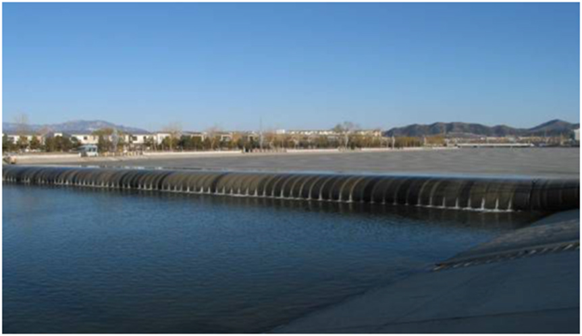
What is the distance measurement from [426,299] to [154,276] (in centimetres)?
422

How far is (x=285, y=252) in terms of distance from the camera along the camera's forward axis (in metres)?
11.1

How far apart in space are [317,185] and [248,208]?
3.13m

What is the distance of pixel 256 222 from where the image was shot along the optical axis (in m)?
15.3

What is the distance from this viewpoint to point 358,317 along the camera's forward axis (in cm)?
645

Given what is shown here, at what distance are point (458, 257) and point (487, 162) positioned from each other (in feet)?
117

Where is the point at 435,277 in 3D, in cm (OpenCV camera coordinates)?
(188, 143, 829)

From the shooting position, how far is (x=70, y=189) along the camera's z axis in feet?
88.2

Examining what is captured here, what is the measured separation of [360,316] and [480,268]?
2.58 metres

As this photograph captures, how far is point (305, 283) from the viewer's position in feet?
28.5

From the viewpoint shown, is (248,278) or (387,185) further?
(387,185)

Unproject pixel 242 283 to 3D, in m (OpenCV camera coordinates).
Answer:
(-0.66, 1.58, 8.72)

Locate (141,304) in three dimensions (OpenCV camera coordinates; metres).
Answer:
(-1.83, 1.67, 7.76)

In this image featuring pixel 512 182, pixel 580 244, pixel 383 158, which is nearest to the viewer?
pixel 580 244

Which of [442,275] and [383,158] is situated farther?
[383,158]

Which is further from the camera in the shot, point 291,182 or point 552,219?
point 291,182

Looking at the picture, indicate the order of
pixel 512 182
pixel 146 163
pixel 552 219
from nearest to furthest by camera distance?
pixel 552 219
pixel 512 182
pixel 146 163

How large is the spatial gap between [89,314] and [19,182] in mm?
27975

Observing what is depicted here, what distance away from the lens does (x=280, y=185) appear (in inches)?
845

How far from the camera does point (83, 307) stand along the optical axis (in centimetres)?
768

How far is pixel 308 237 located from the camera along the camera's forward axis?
12.7 m

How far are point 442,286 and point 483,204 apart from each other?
9.93 m

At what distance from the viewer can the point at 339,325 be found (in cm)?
618
